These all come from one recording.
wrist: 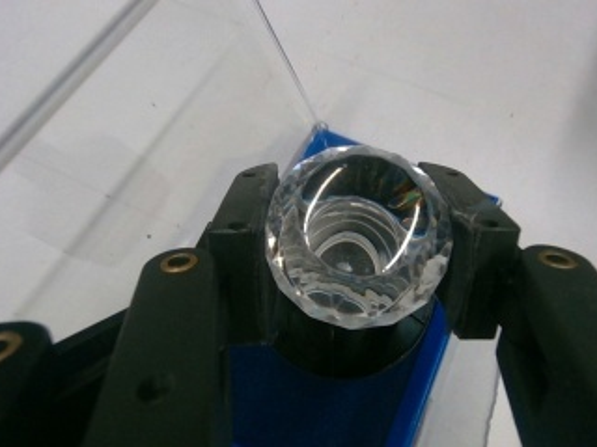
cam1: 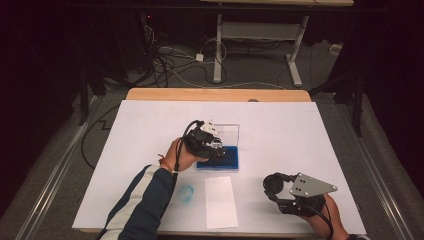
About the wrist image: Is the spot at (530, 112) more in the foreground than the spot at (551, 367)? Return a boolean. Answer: false
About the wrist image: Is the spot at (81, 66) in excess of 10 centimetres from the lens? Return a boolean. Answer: true
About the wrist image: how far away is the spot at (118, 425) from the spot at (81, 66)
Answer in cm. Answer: 23.0
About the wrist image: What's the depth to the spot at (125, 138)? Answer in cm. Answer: 20.5
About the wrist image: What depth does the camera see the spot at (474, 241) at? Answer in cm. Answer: 7.0
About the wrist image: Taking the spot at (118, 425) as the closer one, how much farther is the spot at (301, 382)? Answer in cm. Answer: 9.5
